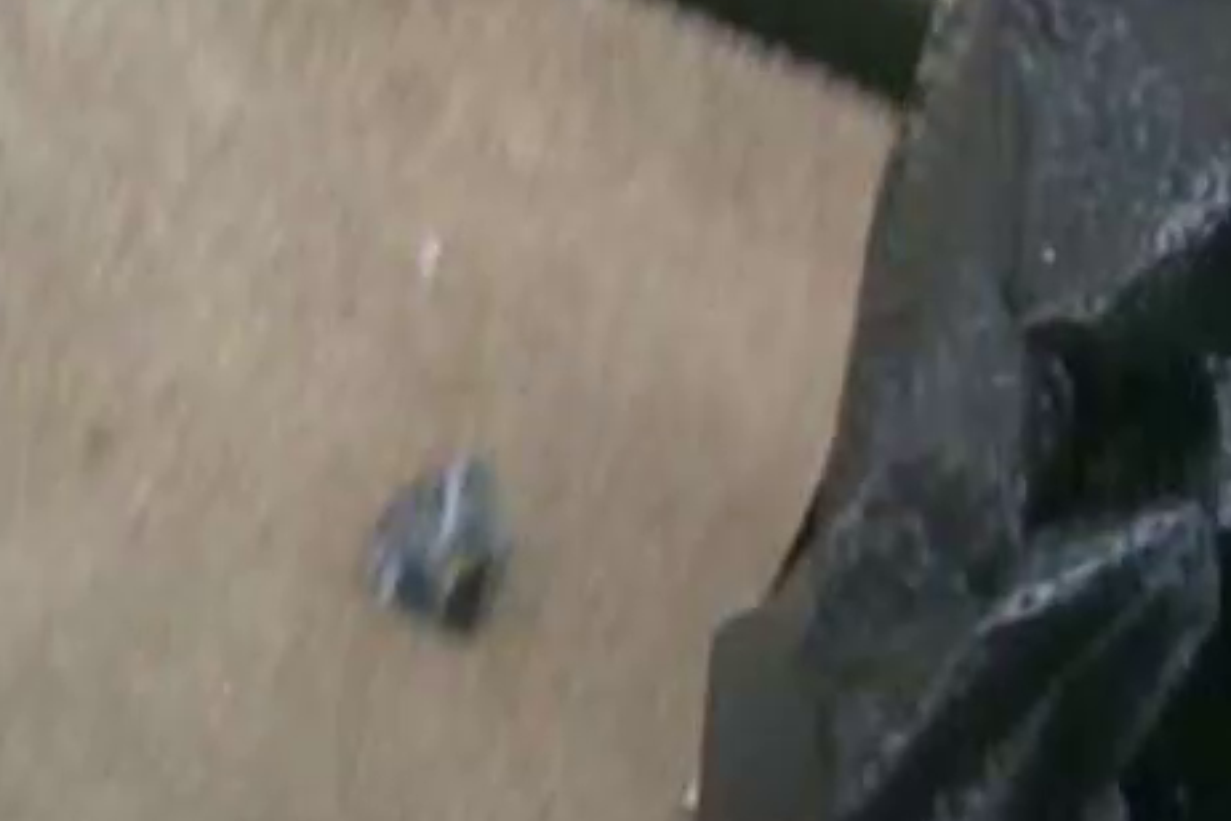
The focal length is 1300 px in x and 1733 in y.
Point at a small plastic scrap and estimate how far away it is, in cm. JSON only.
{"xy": [440, 542], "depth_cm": 39.5}
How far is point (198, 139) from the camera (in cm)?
41.0
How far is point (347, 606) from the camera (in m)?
0.383
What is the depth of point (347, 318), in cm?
41.1
